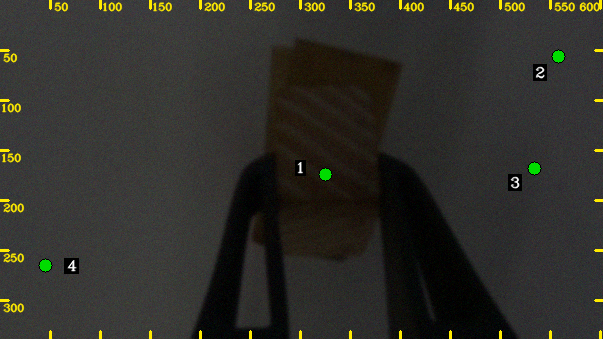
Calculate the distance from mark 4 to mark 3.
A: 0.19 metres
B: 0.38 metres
A
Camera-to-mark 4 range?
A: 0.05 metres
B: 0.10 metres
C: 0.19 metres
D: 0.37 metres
C
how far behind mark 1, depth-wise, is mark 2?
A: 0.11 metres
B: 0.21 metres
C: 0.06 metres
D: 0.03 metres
C
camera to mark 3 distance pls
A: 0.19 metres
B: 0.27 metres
A
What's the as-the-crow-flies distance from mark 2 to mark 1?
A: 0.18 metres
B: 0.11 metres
B
